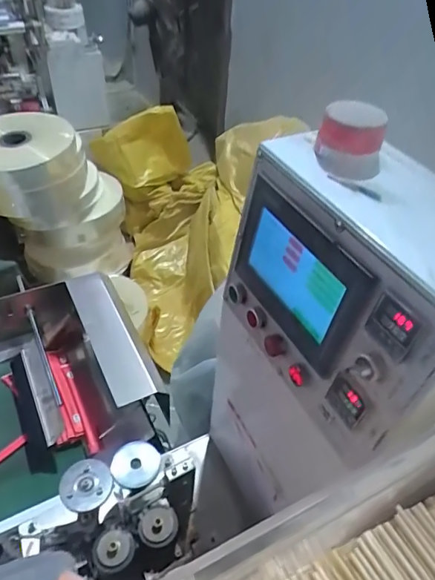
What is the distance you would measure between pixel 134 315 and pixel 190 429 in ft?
2.689

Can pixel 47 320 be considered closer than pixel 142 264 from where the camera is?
Yes

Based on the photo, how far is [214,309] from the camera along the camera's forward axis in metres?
0.966

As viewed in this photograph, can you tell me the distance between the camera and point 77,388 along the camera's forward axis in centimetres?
104.6

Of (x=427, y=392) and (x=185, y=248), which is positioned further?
(x=185, y=248)

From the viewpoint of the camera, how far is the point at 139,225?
81.07 inches

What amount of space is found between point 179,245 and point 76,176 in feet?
2.253

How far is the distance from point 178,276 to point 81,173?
649 mm

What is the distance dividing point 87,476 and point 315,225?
0.598 meters

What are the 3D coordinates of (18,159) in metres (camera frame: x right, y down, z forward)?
(-0.603, -0.394, 1.372)

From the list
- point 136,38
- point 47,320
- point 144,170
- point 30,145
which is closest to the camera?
point 47,320

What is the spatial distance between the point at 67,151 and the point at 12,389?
2.597ft

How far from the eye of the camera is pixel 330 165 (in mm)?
483

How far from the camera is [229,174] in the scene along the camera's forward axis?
2.177 meters

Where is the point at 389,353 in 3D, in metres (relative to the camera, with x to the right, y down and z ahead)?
(0.157, 0.058, 0.414)

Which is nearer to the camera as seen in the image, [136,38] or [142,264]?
[142,264]

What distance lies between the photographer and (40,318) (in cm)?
114.6

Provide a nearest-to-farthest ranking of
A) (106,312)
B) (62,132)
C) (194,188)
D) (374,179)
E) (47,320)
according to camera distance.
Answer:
1. (374,179)
2. (106,312)
3. (47,320)
4. (62,132)
5. (194,188)

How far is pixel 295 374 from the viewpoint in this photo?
1.768 feet

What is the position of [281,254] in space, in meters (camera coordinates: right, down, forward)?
(0.074, -0.042, 0.526)

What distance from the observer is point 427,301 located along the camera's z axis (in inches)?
14.64

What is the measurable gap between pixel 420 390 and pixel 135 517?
1.906ft

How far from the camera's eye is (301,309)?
20.28 inches
